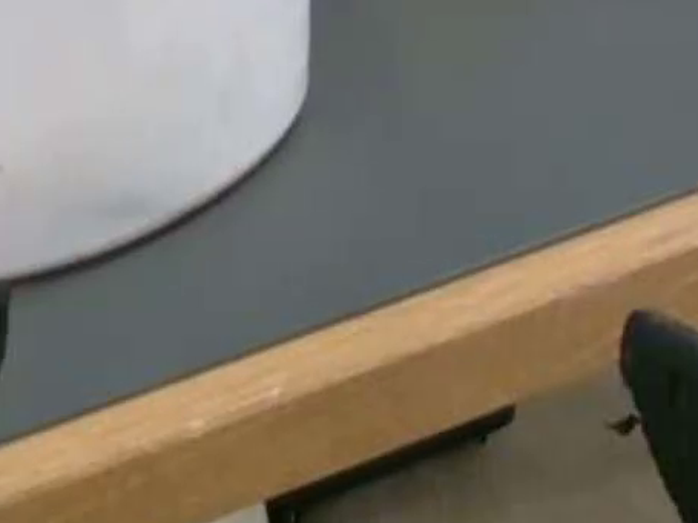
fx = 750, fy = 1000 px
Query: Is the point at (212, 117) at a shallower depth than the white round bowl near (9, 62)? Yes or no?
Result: no
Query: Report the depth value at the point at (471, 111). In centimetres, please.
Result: 27.8 cm
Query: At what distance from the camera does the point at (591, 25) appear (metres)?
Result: 0.321 m
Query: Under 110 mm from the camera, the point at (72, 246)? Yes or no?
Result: no
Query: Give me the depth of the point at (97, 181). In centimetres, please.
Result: 21.8 cm
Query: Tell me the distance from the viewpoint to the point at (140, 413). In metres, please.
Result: 0.186 m
